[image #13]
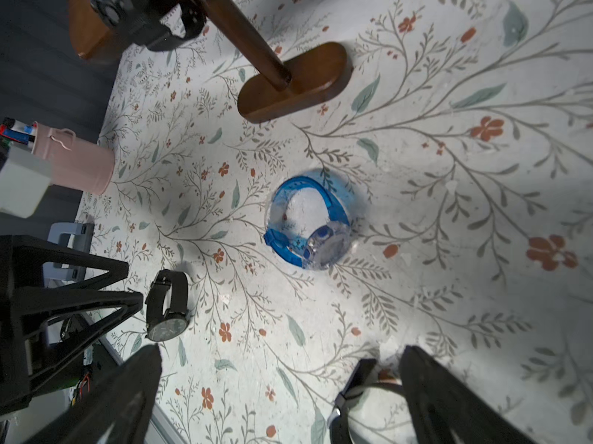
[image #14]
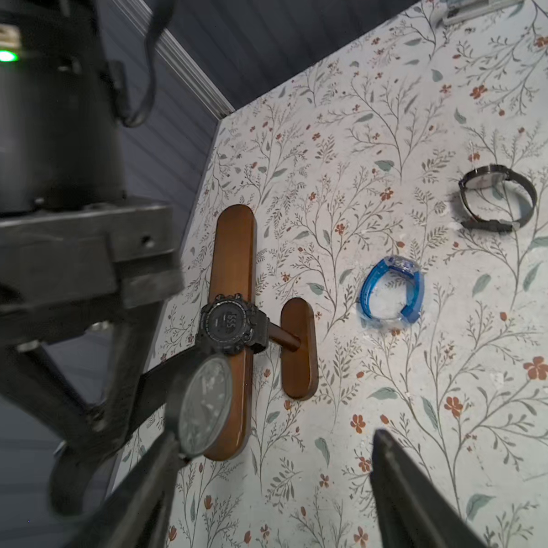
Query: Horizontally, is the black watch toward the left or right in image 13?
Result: Left.
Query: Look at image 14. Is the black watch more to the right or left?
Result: Right.
